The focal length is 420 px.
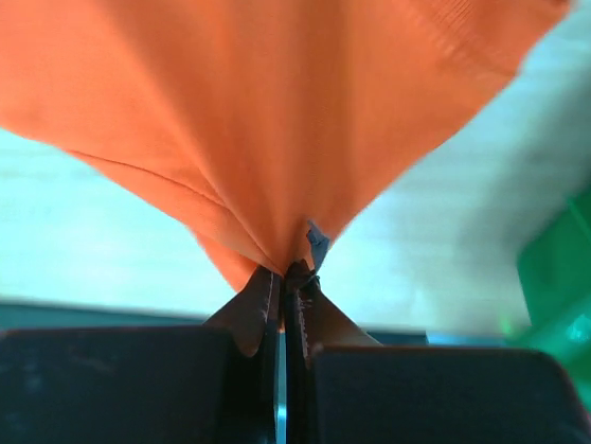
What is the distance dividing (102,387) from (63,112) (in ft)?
0.61

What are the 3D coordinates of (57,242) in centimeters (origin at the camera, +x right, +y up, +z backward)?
(-14.7, -1.2, -25.4)

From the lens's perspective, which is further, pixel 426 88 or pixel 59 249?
pixel 59 249

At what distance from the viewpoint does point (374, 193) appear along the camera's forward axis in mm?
180

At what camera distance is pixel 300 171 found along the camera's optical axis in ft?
0.53

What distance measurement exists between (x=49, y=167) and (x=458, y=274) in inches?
8.88

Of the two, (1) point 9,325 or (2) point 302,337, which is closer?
(2) point 302,337

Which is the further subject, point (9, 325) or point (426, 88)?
point (9, 325)

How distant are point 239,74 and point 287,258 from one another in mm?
72

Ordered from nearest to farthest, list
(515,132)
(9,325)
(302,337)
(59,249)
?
(302,337), (515,132), (59,249), (9,325)

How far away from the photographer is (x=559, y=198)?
185 millimetres

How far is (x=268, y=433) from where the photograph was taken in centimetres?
6.8

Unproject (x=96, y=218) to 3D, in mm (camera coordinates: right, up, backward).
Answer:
(-114, 2, -235)

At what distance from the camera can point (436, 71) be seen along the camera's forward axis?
152mm

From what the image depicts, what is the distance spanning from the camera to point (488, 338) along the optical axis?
0.26 meters

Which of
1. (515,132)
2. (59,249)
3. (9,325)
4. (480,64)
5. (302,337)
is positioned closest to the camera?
(302,337)

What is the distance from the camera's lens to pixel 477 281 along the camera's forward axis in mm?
227

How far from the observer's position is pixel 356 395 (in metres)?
0.03

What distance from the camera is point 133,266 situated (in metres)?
0.26

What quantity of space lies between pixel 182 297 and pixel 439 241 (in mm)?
164

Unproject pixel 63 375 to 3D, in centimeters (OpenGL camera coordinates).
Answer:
(-1.8, -1.2, -3.2)

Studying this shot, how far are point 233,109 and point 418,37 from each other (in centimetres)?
7.4

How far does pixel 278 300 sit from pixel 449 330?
0.624ft
